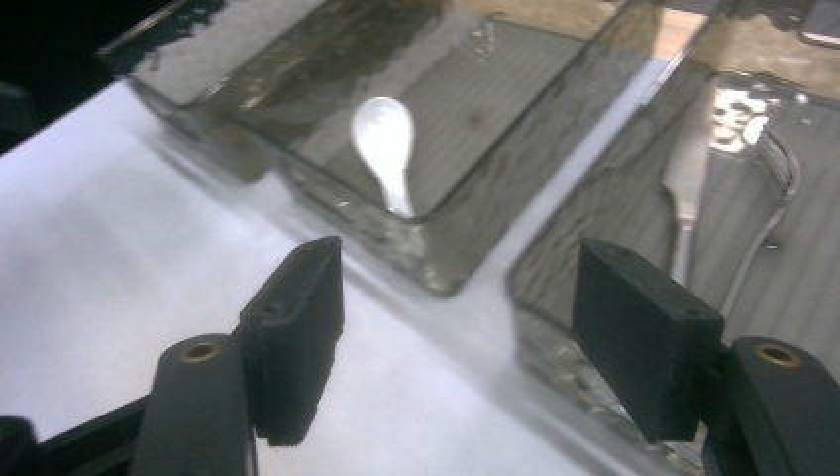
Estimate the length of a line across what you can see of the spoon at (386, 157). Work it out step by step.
Physical size ≈ 3.5 cm
Opposite edges: (361, 157), (411, 157)
Size in the image = 411 - 361 = 50 px
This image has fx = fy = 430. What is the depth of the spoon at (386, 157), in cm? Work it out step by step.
Depth = focal length · physical size / size in the image = 430 · 3.5 / 50 = 30.1 cm
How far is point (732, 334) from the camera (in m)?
0.204
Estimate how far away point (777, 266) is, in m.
0.216
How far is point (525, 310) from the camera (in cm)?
15.4
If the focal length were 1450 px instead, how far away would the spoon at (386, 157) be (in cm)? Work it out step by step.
Depth = focal length · physical size / size in the image = 1450 · 3.5 / 50 = 101.5 cm
